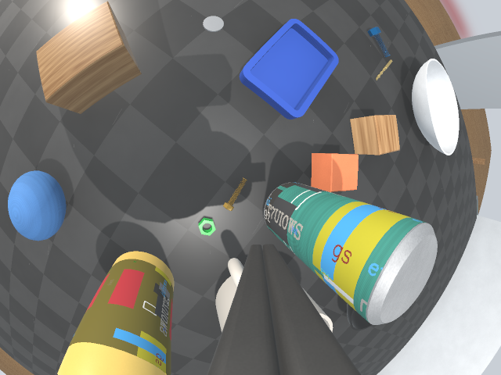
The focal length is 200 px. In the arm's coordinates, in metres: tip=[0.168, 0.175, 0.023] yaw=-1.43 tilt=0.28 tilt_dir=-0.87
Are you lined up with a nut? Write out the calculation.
Nut: at (210, 230)
Where the gripper would land: (234, 213)
Error right in the image ~ -0.022 m
Error up in the image ~ -0.012 m
Image right, in the arm's axes = (cos(yaw), sin(yaw)) = (cos(-1.43), sin(-1.43)) = (0.140, -0.990)
Image up, in the arm's axes = (-sin(yaw), cos(yaw)) = (0.990, 0.140)
Move = error right * image right + error up * image up = -0.022 * (0.140, -0.990) + (-0.012) * (0.990, 0.140) = (-0.015, 0.020) m
Goal = tip + move = (0.168, 0.175) + (-0.015, 0.020) = (0.153, 0.195) m
Distance to move = sqrt((-0.015)**2 + 0.020**2) = 0.025 m
Lined up (within 0.02 m)? 0.025 >= 0.02, so no
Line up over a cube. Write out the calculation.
Cube: at (375, 134)
Where the gripper would land: (234, 213)
Error right in the image ~ 0.129 m
Error up in the image ~ 0.074 m
Image right, in the arm's axes = (cos(yaw), sin(yaw)) = (cos(-1.43), sin(-1.43)) = (0.140, -0.990)
Image up, in the arm's axes = (-sin(yaw), cos(yaw)) = (0.990, 0.140)
Move = error right * image right + error up * image up = 0.129 * (0.140, -0.990) + 0.074 * (0.990, 0.140) = (0.091, -0.117) m
Goal = tip + move = (0.168, 0.175) + (0.091, -0.117) = (0.259, 0.058) m
Distance to move = sqrt(0.091**2 + (-0.117)**2) = 0.148 m
Lined up before moving (within 0.02 m)? 0.148 >= 0.02, so no
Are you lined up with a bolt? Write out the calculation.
Bolt: at (235, 196)
Where the gripper would land: (234, 213)
Error right in the image ~ -0.001 m
Error up in the image ~ 0.016 m
Image right, in the arm's axes = (cos(yaw), sin(yaw)) = (cos(-1.43), sin(-1.43)) = (0.140, -0.990)
Image up, in the arm's axes = (-sin(yaw), cos(yaw)) = (0.990, 0.140)
Move = error right * image right + error up * image up = -0.001 * (0.140, -0.990) + 0.016 * (0.990, 0.140) = (0.016, 0.003) m
Goal = tip + move = (0.168, 0.175) + (0.016, 0.003) = (0.184, 0.178) m
Distance to move = sqrt(0.016**2 + 0.003**2) = 0.016 m
Lined up (within 0.02 m)? 0.016 < 0.02, so yes
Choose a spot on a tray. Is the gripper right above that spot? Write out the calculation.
Tray: at (290, 69)
Where the gripper would land: (234, 213)
Error right in the image ~ 0.052 m
Error up in the image ~ 0.133 m
Image right, in the arm's axes = (cos(yaw), sin(yaw)) = (cos(-1.43), sin(-1.43)) = (0.140, -0.990)
Image up, in the arm's axes = (-sin(yaw), cos(yaw)) = (0.990, 0.140)
Move = error right * image right + error up * image up = 0.052 * (0.140, -0.990) + 0.133 * (0.990, 0.140) = (0.139, -0.033) m
Goal = tip + move = (0.168, 0.175) + (0.139, -0.033) = (0.307, 0.142) m
Distance to move = sqrt(0.139**2 + (-0.033)**2) = 0.143 m
Lined up (within 0.02 m)? 0.143 >= 0.02, so no
